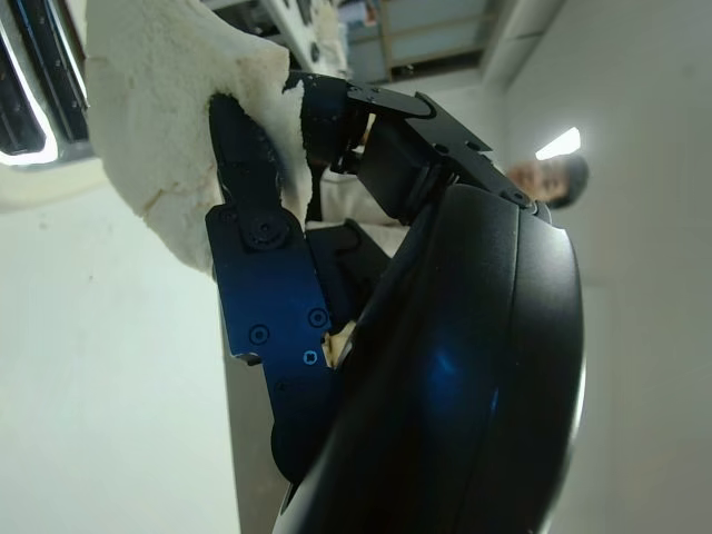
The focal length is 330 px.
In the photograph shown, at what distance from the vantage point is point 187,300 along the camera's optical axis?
56.4 centimetres

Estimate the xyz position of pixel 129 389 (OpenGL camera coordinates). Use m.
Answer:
(-0.283, -0.170, -0.438)

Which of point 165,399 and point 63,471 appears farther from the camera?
point 165,399

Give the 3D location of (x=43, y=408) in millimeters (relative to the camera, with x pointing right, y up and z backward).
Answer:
(-306, -151, -333)

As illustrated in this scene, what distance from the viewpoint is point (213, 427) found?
23.63 inches

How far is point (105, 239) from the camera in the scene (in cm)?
42.2

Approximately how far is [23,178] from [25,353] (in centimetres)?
22.8

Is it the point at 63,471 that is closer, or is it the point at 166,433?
the point at 63,471

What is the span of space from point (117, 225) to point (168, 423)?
299 mm

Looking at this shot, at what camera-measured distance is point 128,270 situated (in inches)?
17.80

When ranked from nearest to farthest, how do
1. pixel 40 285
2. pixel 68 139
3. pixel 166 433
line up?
pixel 68 139, pixel 40 285, pixel 166 433

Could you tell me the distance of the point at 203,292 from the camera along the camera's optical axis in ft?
1.997

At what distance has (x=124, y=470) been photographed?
417mm

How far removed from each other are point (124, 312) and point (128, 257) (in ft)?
0.241

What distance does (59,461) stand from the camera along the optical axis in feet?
1.120

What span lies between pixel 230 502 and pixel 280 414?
28.76 inches

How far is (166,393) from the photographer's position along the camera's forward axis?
49.9cm
